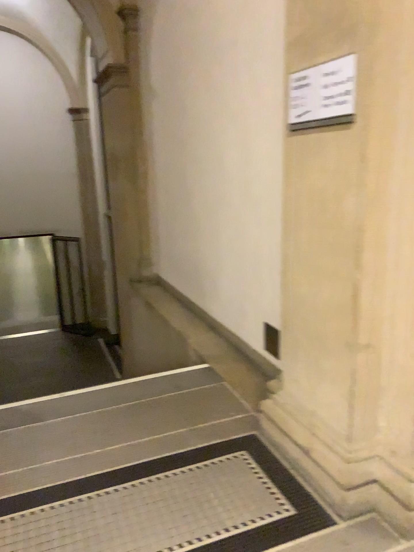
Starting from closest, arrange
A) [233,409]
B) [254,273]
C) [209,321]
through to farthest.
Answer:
[233,409], [254,273], [209,321]

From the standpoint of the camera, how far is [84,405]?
9.38ft

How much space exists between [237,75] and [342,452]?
7.86 ft

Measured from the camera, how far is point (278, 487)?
2.09 m

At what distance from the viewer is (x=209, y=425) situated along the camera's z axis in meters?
2.60

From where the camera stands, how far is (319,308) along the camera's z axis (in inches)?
79.2

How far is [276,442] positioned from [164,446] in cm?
59

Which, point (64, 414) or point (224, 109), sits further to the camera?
point (224, 109)

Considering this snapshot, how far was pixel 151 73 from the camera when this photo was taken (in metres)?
4.99

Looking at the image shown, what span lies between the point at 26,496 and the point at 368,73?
2.27m

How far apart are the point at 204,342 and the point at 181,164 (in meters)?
1.71

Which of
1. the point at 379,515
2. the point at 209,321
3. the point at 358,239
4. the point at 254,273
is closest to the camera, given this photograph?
the point at 358,239

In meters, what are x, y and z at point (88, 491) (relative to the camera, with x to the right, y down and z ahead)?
(-0.55, 1.00, 2.11)

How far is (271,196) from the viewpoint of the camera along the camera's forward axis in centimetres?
282

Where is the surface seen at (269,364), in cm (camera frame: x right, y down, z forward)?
(42, 62, 315)

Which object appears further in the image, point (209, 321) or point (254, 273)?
point (209, 321)

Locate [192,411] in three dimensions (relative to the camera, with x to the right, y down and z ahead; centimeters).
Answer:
(-10, 82, 275)

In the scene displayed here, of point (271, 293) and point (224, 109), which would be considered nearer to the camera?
point (271, 293)

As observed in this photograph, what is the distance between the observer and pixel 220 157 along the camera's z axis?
3.50 m

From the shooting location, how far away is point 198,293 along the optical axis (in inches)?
170

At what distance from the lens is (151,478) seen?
2.18 meters

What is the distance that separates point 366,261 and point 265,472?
44.6 inches

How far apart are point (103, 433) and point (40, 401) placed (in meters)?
0.58
